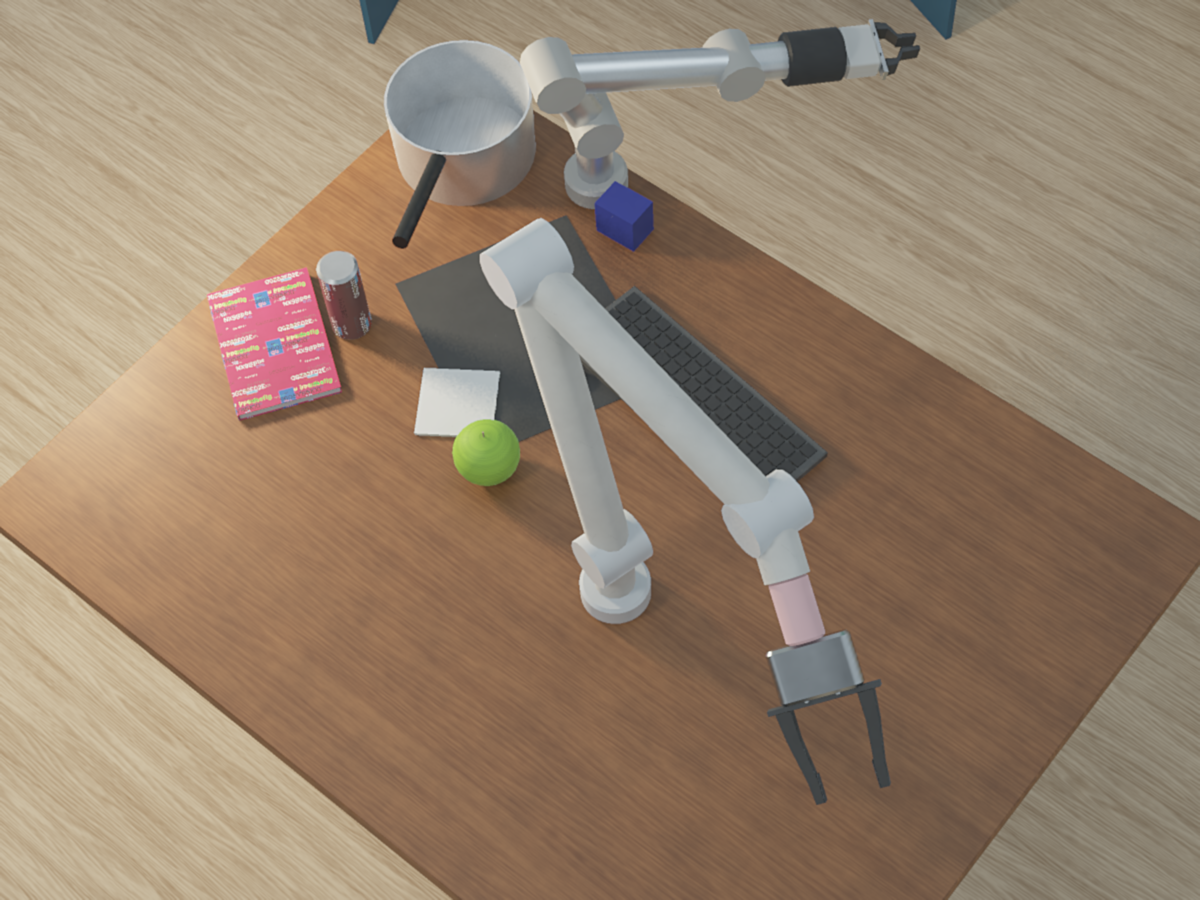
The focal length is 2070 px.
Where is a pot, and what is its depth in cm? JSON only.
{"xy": [459, 118], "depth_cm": 292.4}
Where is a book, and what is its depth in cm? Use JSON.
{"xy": [273, 344], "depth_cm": 272.9}
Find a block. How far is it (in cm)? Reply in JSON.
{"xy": [624, 216], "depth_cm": 275.2}
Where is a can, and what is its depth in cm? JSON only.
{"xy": [344, 295], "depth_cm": 265.3}
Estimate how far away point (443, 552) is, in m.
2.573
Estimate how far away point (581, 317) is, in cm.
209.4
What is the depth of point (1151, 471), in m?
3.567
